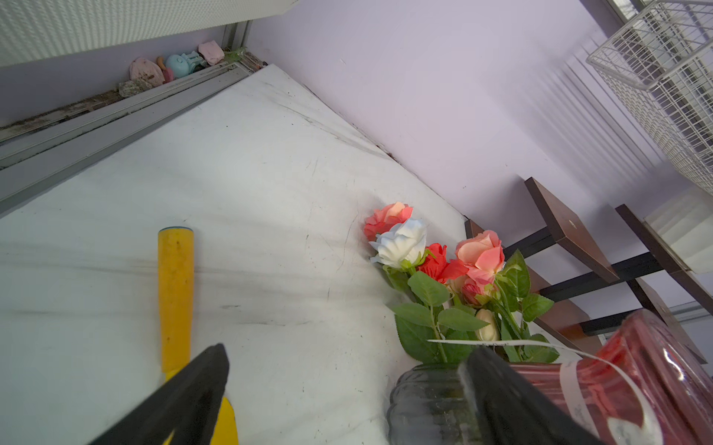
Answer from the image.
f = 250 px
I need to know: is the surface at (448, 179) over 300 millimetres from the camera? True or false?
True.
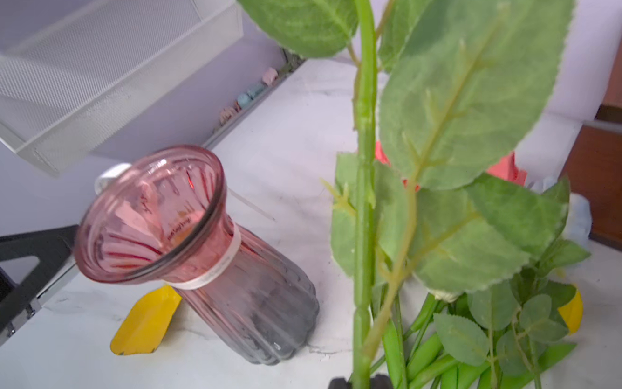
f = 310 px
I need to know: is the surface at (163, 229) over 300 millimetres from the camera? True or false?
False.
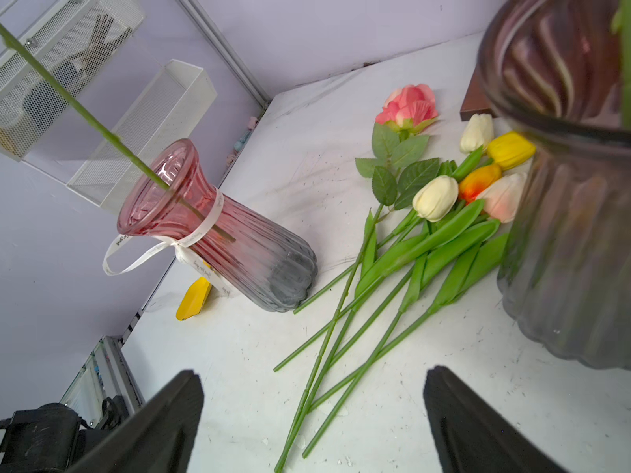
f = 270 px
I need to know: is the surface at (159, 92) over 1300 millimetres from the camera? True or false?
False.
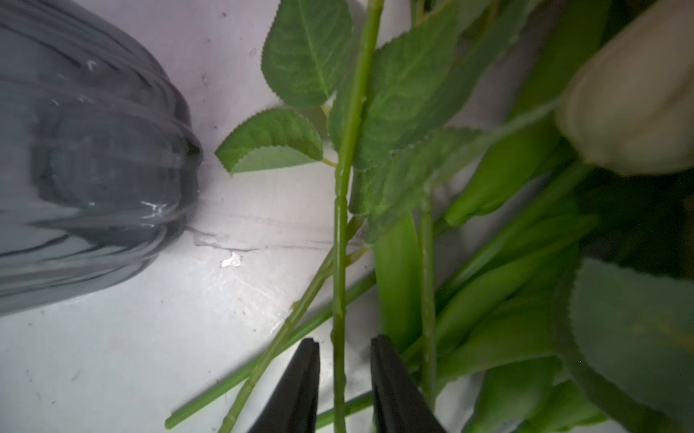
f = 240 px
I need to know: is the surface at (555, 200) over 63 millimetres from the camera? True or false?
True.
